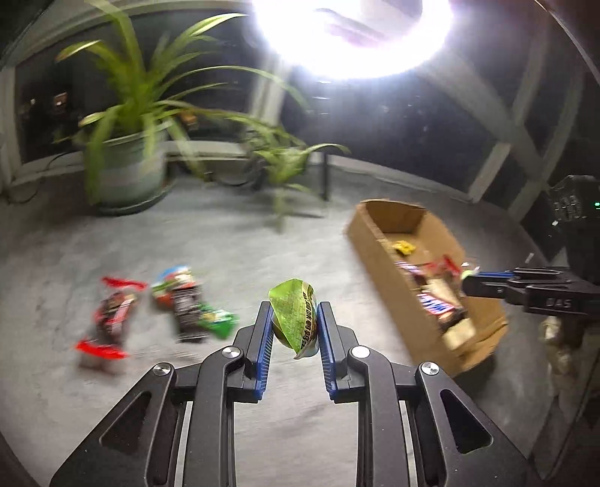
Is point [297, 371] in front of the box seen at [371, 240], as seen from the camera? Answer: yes
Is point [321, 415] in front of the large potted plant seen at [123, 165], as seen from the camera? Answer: yes
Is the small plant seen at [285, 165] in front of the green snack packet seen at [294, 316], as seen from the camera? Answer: no
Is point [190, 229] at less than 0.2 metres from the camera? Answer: no
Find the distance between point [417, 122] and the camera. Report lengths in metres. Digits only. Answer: 0.496
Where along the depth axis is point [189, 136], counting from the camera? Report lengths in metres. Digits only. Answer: 0.402
